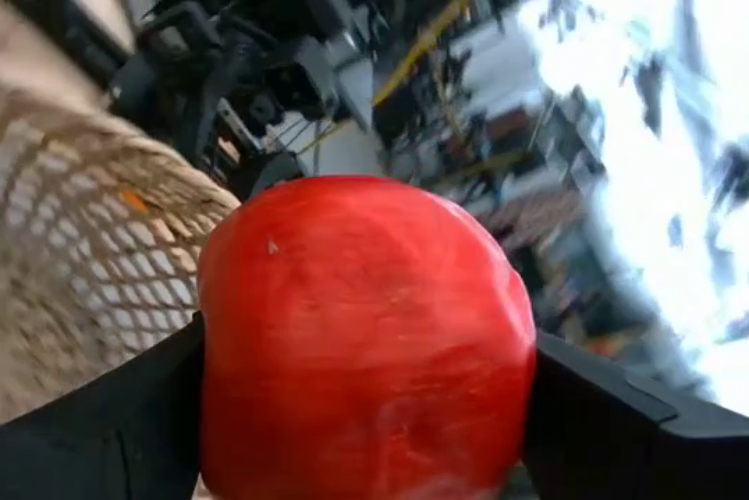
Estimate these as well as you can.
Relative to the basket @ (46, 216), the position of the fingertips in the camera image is lower.
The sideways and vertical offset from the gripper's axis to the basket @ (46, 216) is 22 cm left and 4 cm down.
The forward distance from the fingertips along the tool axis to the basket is 24 cm.
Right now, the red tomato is 4 cm from the gripper tips.
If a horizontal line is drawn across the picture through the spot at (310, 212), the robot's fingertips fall below it.
